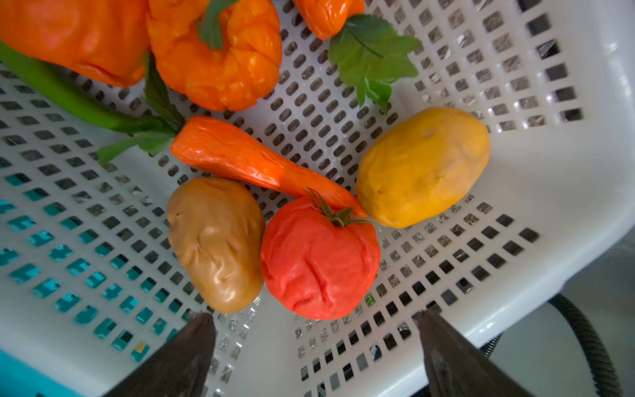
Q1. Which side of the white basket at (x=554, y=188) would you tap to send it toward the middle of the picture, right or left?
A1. right

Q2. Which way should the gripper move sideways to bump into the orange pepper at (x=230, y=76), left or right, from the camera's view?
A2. left

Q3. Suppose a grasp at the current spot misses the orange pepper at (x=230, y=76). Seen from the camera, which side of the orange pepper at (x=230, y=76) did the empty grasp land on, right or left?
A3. right

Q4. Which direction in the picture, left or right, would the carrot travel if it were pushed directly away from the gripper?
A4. left

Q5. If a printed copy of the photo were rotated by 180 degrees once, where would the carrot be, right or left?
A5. right

